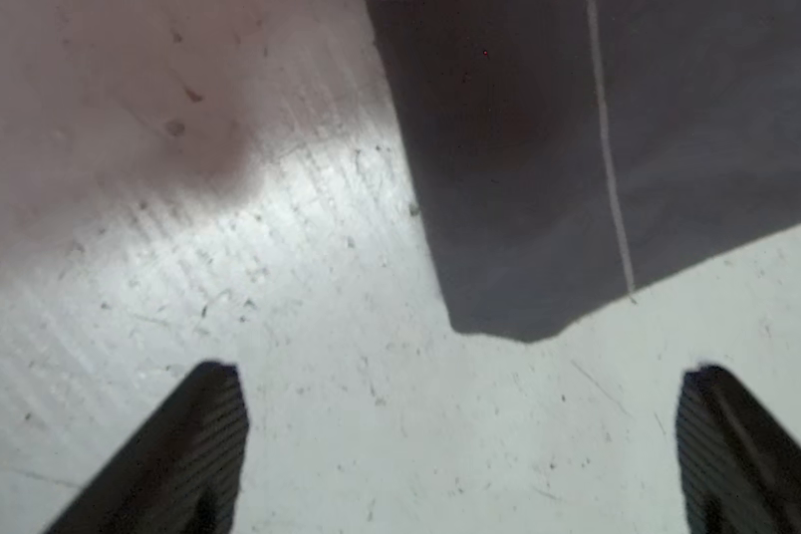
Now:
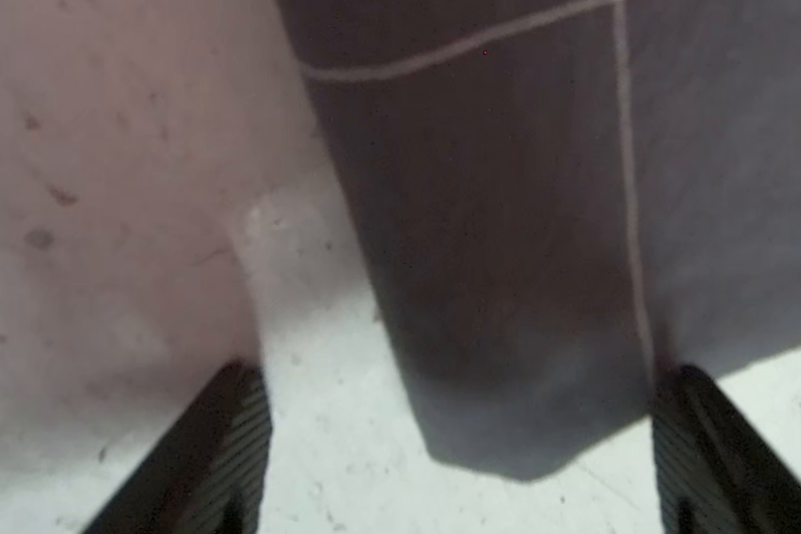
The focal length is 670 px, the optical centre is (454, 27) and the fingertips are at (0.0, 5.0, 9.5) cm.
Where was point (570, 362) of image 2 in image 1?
[560, 239]
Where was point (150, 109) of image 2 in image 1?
[257, 31]
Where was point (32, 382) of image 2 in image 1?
[159, 243]
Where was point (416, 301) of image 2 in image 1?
[442, 175]
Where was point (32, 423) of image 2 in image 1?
[156, 279]
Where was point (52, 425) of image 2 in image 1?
[170, 282]
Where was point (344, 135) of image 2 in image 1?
[392, 40]
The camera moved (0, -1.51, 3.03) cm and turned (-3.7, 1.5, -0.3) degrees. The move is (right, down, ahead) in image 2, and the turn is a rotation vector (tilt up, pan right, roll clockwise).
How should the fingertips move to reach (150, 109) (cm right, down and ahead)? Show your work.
In image 1: (257, 31)
Lens distortion: small
With the camera's turn undone = (257, 31) rotated by (3.7, -1.5, 0.3) degrees = (238, -14)
Disparity in y = -14 - 109 = -123 px
Pixels from centre = -14 - 27 = -41 px
Depth = (focal length * move down - pixels from centre * move ahead) / disparity = (670 * (-1.51) - (-41) * 3.03) / (-123) = (-1011.7 - (-124.23)) / (-123) = -887.47 / (-123) = 7.2 cm
Right of the camera = (x - centre x) * depth / focal length = (150 - 454) * 7.2 / 670 = -3.3 cm
Down from the camera = (y - centre y) * depth / focal length = (109 - 27) * 7.2 / 670 = 0.9 cm
From the fingertips = (right, down, depth) - fingertips = (-3.3, 0.9, 7.2) - (0.0, 5.0, 9.5) = (-3.3, -4.1, -2.3) cm
Between the fingers? no
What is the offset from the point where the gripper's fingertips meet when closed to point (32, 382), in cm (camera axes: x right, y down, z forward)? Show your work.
In image 1: (159, 243)
Lens distortion: small
With the camera's turn undone = (159, 243) rotated by (3.7, -1.5, 0.3) degrees = (142, 197)
Disparity in y = 197 - 382 = -185 px
Pixels from centre = 197 - 27 = 170 px
Depth = (focal length * move down - pixels from centre * move ahead) / disparity = (670 * (-1.51) - 170 * 3.03) / (-185) = (-1011.7 - 515.1) / (-185) = -1526.8 / (-185) = 8.3 cm
Right of the camera ≈ -5.3 cm
Down from the camera ≈ 4.1 cm
From the fingertips = (right, down, depth) - fingertips = (-5.3, 4.1, 8.3) - (0.0, 5.0, 9.5) = (-5.3, -0.9, -1.2) cm
Between the fingers? no
